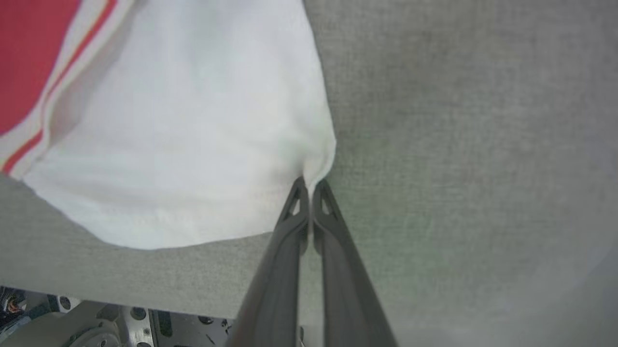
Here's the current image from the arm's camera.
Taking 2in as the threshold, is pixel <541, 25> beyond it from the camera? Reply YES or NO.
YES
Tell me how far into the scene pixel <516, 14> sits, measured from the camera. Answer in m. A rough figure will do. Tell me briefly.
Along the camera's viewing axis, pixel <516, 14> is 0.09m out.
